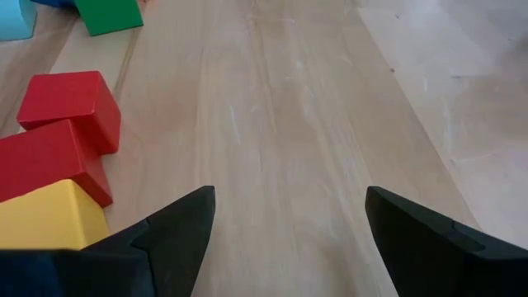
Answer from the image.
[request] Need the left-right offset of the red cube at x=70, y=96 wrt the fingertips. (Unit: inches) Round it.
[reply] 4 inches left
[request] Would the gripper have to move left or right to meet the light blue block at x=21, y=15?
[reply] left
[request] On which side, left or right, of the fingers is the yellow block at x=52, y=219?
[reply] left
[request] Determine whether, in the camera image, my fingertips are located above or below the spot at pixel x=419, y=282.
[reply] above
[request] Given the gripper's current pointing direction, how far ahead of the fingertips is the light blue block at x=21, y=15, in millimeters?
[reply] 103 millimeters
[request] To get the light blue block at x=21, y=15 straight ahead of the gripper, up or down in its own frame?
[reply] up
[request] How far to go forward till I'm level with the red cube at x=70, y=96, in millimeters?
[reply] 26 millimeters
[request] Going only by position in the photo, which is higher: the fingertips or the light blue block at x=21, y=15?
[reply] the light blue block at x=21, y=15
